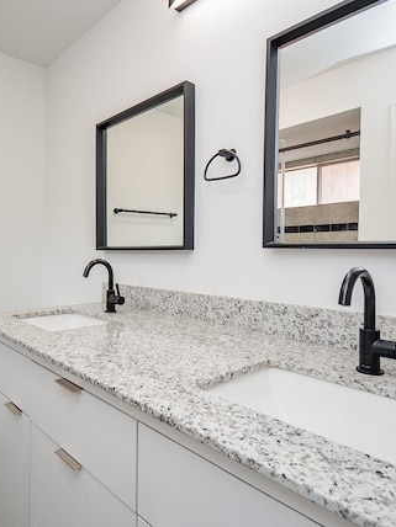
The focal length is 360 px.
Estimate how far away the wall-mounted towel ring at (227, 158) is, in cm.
125.3
